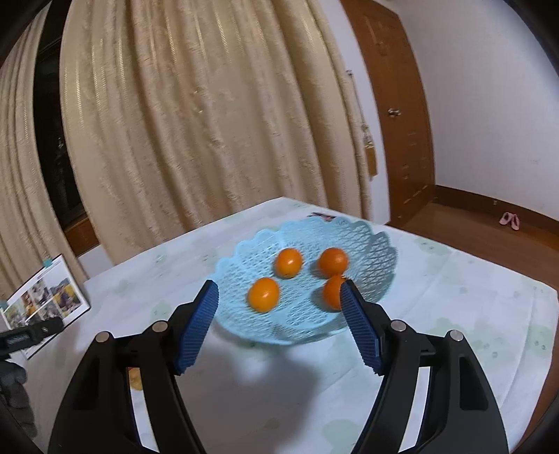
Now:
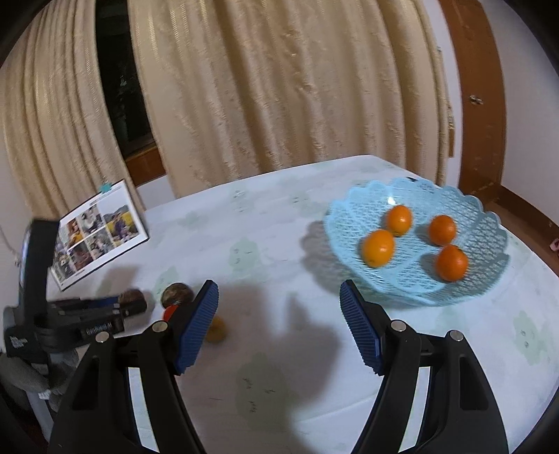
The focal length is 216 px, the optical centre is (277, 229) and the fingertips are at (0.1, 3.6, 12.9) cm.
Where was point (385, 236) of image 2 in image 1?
[268, 282]
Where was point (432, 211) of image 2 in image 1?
[325, 245]
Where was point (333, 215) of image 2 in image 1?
[219, 272]
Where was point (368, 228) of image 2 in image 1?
[260, 276]
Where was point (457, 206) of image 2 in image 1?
[349, 234]
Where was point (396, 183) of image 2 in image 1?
[285, 227]
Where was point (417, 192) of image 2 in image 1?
[308, 230]
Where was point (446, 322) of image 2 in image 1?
[338, 352]
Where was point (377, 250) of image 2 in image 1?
[260, 297]
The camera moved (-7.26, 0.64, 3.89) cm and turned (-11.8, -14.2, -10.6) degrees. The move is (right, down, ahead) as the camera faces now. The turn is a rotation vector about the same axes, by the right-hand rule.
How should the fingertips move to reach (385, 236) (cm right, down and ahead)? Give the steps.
Same point in image 1: (268, 282)
Lens distortion: too large to triangulate
Depth ≈ 20.7 cm
Right of the camera ≈ 11.4 cm
Down from the camera ≈ 0.8 cm
Offset = (right, down, depth) - fingertips = (11.4, 0.8, 20.7) - (0.1, 3.6, 12.9) = (11.3, -2.8, 7.8) cm
Would closing now pinch that exact spot? no
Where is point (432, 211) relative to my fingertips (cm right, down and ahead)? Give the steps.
Same point in image 1: (325, 245)
Lens distortion: too large to triangulate
Depth ≈ 24.3 cm
Right of the camera ≈ 21.5 cm
Down from the camera ≈ -2.4 cm
Offset = (right, down, depth) - fingertips = (21.5, -2.4, 24.3) - (0.1, 3.6, 12.9) = (21.4, -6.0, 11.4) cm
Would closing now pinch that exact spot? no
